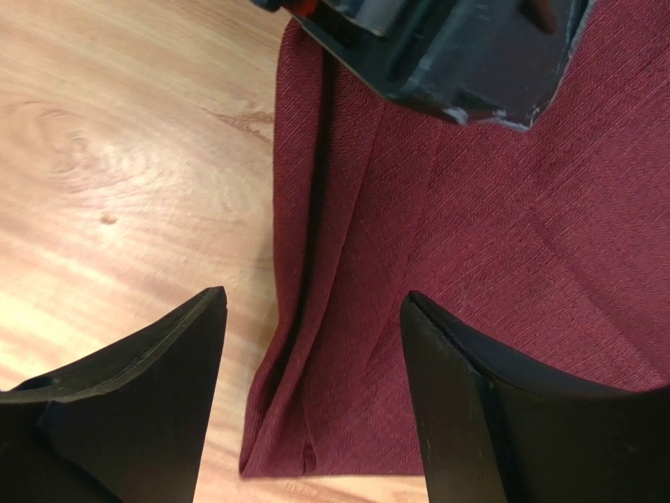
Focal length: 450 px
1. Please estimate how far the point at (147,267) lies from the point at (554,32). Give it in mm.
156 millimeters
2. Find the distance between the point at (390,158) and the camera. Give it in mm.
179 millimeters
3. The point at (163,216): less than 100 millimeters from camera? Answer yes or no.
no
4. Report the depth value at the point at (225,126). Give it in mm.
171 millimeters
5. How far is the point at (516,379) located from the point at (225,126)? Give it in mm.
138 millimeters
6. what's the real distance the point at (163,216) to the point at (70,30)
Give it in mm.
75 millimeters
